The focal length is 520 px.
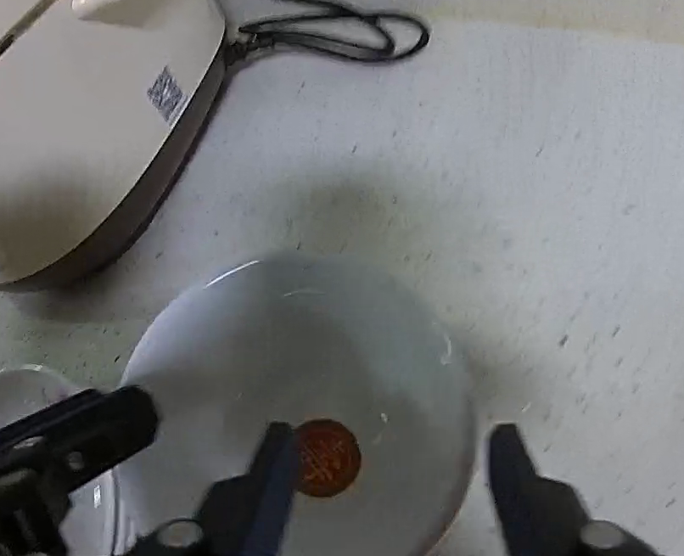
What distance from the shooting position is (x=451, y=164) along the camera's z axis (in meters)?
0.276

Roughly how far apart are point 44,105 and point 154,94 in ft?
0.230

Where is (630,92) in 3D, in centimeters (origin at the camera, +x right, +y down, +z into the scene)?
(17.5, -11.9, 27.6)

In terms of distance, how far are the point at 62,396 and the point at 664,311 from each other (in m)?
0.288

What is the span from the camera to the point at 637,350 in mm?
198

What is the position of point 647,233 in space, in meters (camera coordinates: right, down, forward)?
(0.148, -0.024, 0.225)

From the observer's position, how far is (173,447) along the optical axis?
0.511ft

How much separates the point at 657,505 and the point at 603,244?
4.86 inches

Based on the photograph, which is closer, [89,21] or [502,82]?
[89,21]

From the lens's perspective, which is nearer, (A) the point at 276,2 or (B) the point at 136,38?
(B) the point at 136,38

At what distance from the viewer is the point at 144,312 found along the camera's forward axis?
275 mm

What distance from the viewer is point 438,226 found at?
0.256 meters

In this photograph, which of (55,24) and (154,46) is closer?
(55,24)

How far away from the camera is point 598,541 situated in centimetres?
6.9

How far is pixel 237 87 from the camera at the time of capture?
14.30 inches

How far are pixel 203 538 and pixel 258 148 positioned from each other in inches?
10.83

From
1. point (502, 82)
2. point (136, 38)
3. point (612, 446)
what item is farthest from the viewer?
point (502, 82)

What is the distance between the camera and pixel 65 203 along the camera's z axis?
0.236m

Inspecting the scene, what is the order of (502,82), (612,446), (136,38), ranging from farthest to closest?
1. (502,82)
2. (136,38)
3. (612,446)

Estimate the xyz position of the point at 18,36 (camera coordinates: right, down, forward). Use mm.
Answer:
(-146, -109, 183)

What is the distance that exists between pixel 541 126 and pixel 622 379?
0.503 feet

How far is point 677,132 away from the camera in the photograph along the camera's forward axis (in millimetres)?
252

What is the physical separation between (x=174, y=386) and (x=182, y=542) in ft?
0.302
